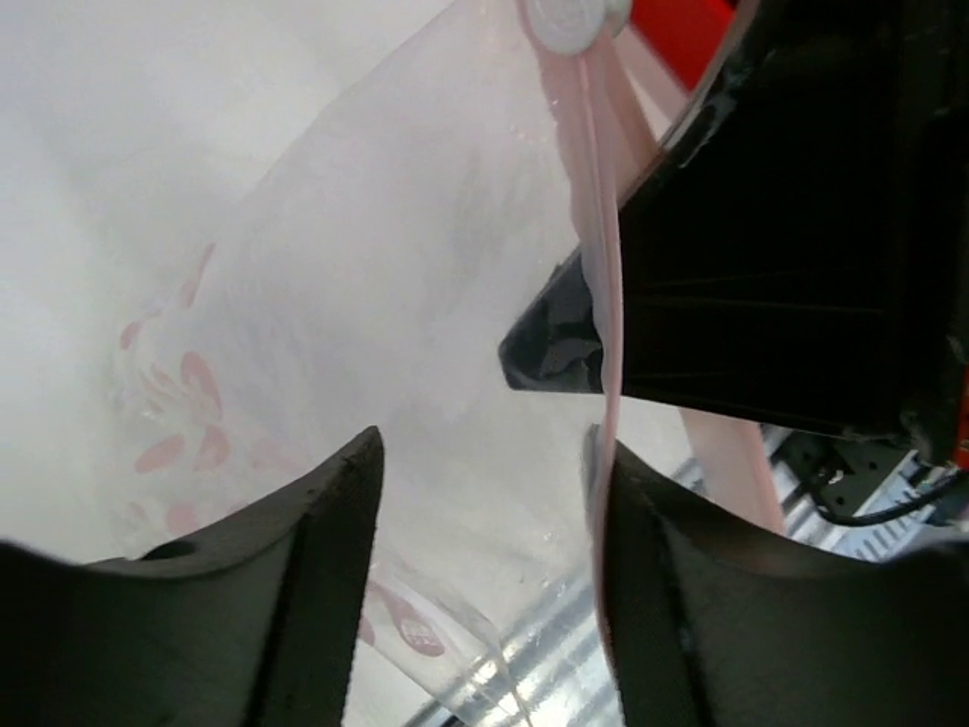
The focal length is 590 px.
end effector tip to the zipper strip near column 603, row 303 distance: 1.8 inches
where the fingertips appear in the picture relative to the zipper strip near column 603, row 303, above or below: below
